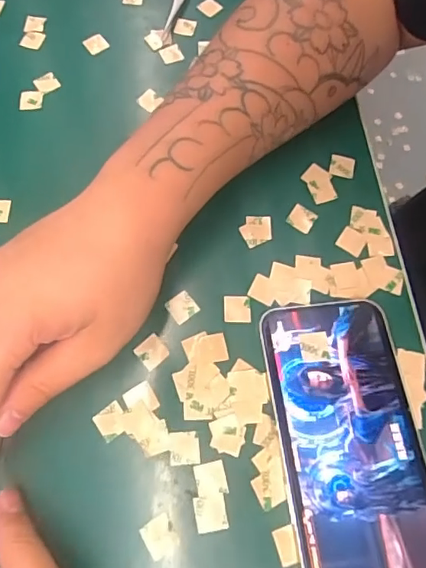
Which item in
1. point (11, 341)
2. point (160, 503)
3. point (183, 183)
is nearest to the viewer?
point (11, 341)

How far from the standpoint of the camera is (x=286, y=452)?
0.271 metres

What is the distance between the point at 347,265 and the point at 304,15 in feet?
0.487

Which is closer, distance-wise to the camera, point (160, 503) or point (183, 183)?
point (183, 183)

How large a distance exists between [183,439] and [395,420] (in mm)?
109

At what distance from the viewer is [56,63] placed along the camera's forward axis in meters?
0.336

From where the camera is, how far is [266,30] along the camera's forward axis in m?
0.263

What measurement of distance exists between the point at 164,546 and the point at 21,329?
0.432 ft

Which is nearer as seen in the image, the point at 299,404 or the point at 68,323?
the point at 68,323

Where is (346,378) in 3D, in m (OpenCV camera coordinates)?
(0.070, 0.047, 0.283)

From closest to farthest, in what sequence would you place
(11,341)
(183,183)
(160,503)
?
1. (11,341)
2. (183,183)
3. (160,503)

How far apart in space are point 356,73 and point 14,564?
0.305m

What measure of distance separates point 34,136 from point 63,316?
6.62 inches

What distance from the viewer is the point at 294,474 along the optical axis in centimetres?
26.9

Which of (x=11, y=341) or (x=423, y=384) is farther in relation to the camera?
(x=423, y=384)

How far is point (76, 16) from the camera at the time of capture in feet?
1.138

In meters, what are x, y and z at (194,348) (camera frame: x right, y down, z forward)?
(-0.011, 0.033, 0.288)

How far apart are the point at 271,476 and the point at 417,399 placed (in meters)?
0.089

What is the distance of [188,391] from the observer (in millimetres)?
283

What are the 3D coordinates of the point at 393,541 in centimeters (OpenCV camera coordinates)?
(8.3, 11.6, 26.4)

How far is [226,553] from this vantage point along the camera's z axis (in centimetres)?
26.6

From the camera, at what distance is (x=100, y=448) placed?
0.272 meters

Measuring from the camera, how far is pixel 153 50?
0.347 meters
